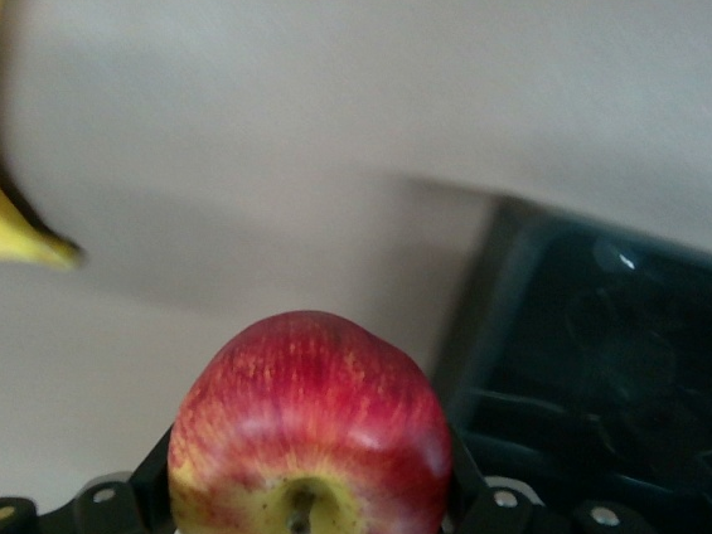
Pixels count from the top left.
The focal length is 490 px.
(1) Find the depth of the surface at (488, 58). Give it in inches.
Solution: Somewhere near 10.2 inches.
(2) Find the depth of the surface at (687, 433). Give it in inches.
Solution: Somewhere near 12.5 inches.
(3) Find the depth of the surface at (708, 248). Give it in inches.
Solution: Somewhere near 11.1 inches.
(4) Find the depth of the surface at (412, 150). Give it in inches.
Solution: Somewhere near 10.9 inches.
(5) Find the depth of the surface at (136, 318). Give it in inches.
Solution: Somewhere near 12.9 inches.
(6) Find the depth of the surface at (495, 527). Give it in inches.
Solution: Somewhere near 3.9 inches.
